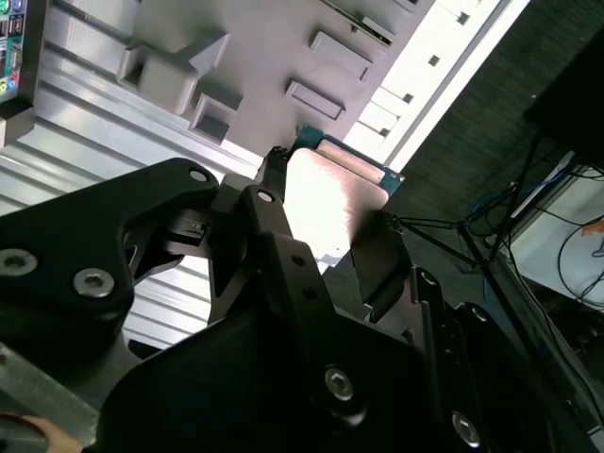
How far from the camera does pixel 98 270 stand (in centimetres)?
6.5

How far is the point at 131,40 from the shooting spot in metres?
0.335

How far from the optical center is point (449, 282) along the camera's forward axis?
1.611 metres

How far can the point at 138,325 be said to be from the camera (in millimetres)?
561

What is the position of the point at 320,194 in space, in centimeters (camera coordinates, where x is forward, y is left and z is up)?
(14.4, -0.8, 1.1)

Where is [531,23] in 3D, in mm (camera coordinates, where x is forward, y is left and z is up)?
(1045, -654, 570)

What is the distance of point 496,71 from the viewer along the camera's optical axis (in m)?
1.119

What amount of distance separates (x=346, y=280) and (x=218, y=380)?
155.6 centimetres

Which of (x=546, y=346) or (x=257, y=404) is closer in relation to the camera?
(x=257, y=404)

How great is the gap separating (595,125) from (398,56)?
3.244ft

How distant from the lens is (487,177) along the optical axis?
132.4 cm

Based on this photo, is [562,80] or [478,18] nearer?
[478,18]

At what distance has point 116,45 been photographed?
34.3 cm

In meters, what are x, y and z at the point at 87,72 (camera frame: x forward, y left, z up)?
(0.356, 0.205, 0.147)

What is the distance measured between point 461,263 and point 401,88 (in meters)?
1.349

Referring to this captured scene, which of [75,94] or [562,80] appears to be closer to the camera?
[75,94]

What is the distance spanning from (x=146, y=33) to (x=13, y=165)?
226mm

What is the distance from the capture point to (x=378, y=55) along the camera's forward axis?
0.335 meters

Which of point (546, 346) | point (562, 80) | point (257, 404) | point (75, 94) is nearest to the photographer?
point (257, 404)

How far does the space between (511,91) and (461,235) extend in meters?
0.481

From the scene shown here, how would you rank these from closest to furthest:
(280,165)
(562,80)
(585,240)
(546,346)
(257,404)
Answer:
1. (257,404)
2. (280,165)
3. (546,346)
4. (562,80)
5. (585,240)

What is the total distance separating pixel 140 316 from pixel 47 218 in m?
0.533

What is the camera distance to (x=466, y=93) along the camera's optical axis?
1.160m
